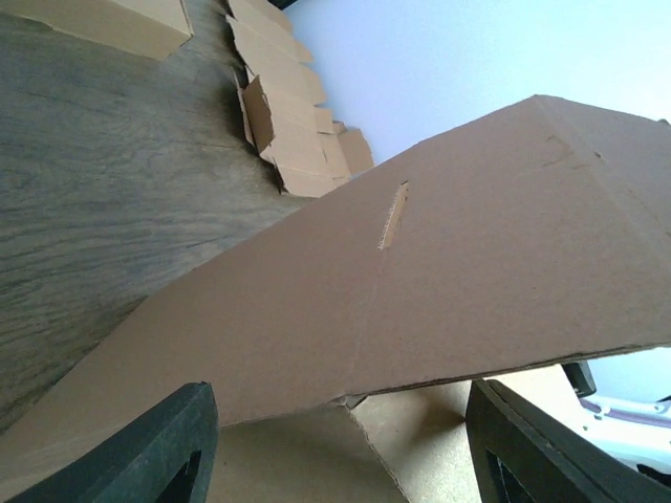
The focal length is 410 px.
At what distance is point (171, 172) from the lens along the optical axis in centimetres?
41.6

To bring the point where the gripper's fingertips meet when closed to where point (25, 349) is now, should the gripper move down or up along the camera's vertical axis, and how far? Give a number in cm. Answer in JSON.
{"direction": "down", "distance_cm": 2.6}

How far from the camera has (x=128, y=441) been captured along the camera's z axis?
0.065 metres

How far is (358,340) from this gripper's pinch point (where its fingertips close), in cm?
1.5

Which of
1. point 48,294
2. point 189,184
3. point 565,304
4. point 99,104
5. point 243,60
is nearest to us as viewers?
point 565,304

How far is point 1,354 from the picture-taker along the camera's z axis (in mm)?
248

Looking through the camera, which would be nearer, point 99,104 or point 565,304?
point 565,304

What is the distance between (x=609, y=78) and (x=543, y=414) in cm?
76.2

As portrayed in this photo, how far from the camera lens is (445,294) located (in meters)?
0.093

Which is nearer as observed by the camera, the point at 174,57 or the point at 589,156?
the point at 589,156

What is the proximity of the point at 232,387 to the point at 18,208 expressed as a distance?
10.44 inches

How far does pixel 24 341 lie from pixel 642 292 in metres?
0.322

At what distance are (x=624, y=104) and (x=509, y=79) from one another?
7.16 inches

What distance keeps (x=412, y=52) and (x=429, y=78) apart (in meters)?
0.056

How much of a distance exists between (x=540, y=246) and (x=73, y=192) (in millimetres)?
344

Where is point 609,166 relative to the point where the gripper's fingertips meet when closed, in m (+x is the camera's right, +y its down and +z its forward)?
(0.068, -0.057, 0.008)

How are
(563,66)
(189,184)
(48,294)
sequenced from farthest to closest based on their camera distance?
(563,66) → (189,184) → (48,294)

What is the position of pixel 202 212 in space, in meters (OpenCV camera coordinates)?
(-0.147, -0.046, 0.441)

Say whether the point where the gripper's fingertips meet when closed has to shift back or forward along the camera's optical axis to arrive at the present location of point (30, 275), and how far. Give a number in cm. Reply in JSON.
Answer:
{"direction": "forward", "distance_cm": 18.0}

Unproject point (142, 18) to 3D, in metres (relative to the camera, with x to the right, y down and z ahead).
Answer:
(-0.181, -0.217, 0.371)

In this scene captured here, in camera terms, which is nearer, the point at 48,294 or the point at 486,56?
the point at 48,294

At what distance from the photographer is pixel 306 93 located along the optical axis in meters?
0.738

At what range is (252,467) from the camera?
0.098 m

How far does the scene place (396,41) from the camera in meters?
0.752

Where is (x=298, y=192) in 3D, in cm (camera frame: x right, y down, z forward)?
(-6.2, -9.3, 61.0)

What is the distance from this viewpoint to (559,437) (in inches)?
2.54

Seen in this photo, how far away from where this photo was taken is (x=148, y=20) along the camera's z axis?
378mm
